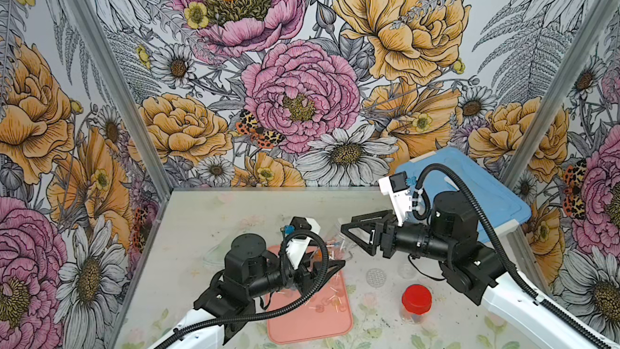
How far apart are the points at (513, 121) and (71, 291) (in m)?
1.268
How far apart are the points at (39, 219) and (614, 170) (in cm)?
124.9
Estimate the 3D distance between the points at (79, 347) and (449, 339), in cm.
89.6
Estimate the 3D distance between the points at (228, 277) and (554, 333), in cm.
47.9
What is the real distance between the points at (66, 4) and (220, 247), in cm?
68.5
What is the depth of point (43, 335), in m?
0.724
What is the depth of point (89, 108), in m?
0.874
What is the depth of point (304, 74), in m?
0.967
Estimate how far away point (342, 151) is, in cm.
117.3
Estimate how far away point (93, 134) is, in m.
0.883
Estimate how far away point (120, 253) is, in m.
1.007
